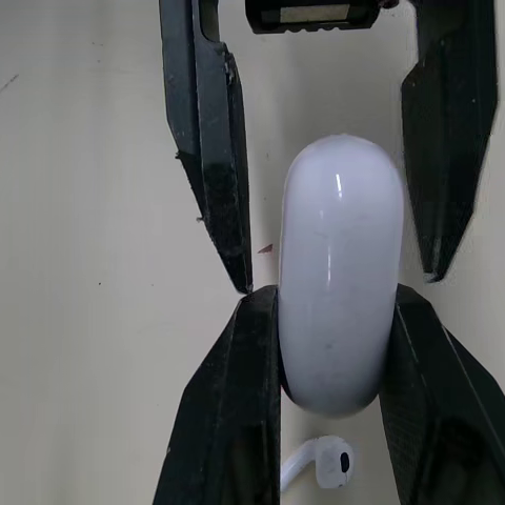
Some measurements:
longest extent of the case ... 5.1 cm
the case width (real) ... 2.1 cm
